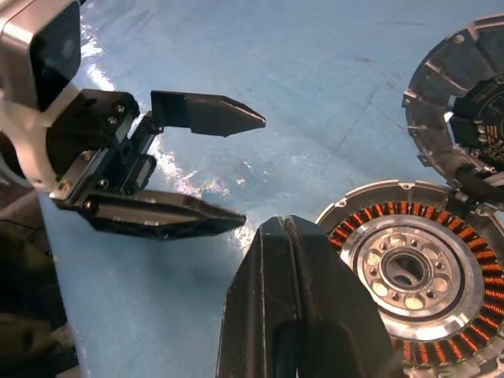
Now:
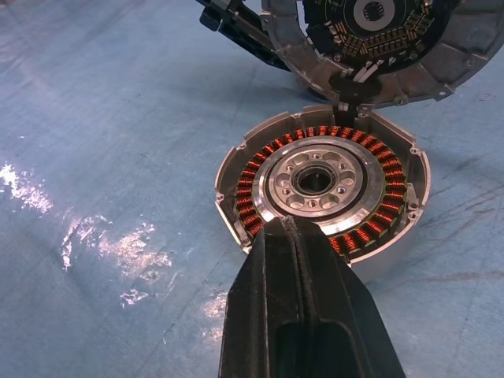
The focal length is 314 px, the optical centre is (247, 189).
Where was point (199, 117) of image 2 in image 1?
[303, 135]
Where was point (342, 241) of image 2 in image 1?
[415, 349]
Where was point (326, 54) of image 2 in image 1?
[462, 146]
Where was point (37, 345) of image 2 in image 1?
[128, 313]
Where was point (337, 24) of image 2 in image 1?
[489, 126]
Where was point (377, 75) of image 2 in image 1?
out of view
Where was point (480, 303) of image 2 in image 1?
out of view
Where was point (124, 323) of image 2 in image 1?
[197, 325]
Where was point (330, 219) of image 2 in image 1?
[409, 321]
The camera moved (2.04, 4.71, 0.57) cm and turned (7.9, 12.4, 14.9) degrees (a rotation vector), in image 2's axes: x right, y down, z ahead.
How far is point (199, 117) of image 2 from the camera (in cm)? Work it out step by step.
Same point in image 1: (303, 135)
Lens distortion: small
Corrected for the turn = (303, 135) rotated by (-7.9, -12.4, -14.9) degrees = (225, 175)
Disparity in y = 175 − 117 = 58 px
Pixels from centre = 175 − 189 = -14 px
Depth = (focal length × move down − pixels from centre × move ahead) ÷ disparity = (314 × 4.71 − (-14) × 0.57) ÷ 58 = (1478.94 − (-7.98)) ÷ 58 = 1486.92 ÷ 58 = 25.6 cm
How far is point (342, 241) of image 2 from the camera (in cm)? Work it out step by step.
Same point in image 1: (415, 349)
Lens distortion: small
Corrected for the turn = (415, 349) rotated by (-7.9, -12.4, -14.9) degrees = (383, 347)
Disparity in y = 347 − 241 = 106 px
Pixels from centre = 347 − 189 = 158 px
Depth = (focal length × move down − pixels from centre × move ahead) ÷ disparity = (314 × 4.71 − 158 × 0.57) ÷ 106 = (1478.94 − 90.06) ÷ 106 = 1388.88 ÷ 106 = 13.1 cm
